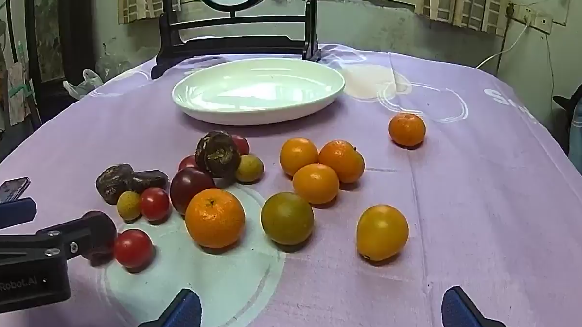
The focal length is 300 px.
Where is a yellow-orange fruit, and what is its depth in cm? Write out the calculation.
Pixel: (382, 232)
Endpoints: (382, 204), (382, 261)
Size in the image = 261 - 204 = 57 px
Physical size ≈ 4.0 cm
Distance from the camera = focal length * physical size / size in the image = 300 * 4.0 / 57 = 21.1 cm
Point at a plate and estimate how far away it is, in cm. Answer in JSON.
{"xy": [257, 92], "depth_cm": 43.7}
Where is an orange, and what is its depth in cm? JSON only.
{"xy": [215, 217], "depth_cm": 19.8}
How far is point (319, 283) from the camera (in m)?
0.198
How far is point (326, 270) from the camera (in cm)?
20.6
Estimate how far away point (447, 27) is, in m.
0.946
